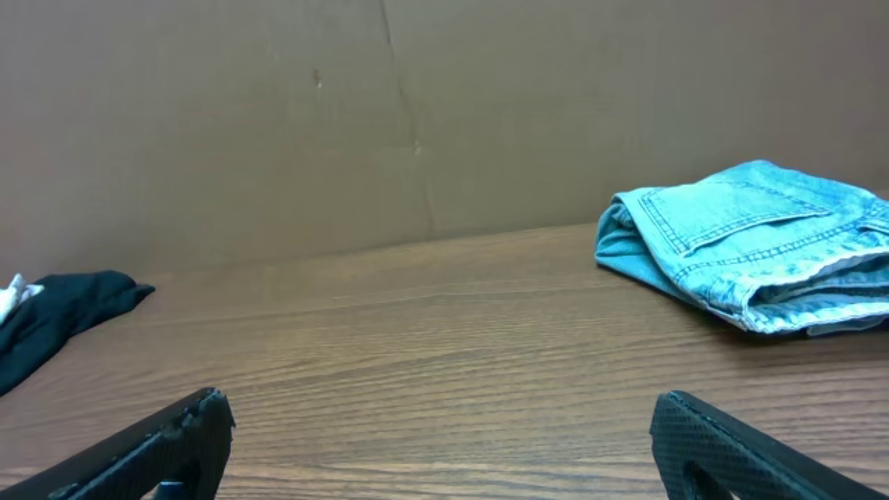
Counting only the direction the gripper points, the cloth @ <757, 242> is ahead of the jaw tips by 11.0 inches.
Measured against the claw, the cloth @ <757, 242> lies right.
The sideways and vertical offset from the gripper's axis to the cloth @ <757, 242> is 10.6 inches right and 3.3 inches down.
